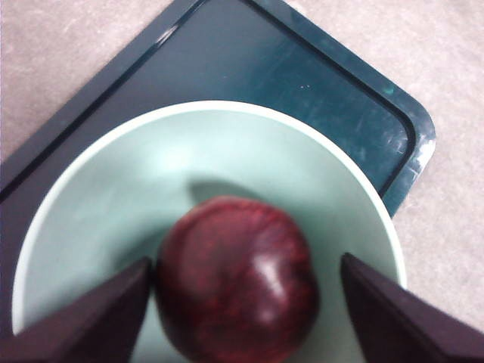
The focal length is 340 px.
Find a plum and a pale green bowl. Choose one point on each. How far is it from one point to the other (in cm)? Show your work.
Plum: at (237, 280), depth ≈ 10.3 cm
Pale green bowl: at (226, 150), depth ≈ 14.4 cm
Difference in the image plane ≈ 4.3 cm
Depth difference = 14.4 − 10.3 = 4.1 cm
Total distance = √(difference in the image plane² + depth difference²) = √(4.3² + 4.1²) = 5.9 cm
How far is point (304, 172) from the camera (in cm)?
13.6
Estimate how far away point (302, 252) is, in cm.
11.4
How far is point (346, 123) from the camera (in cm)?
18.9
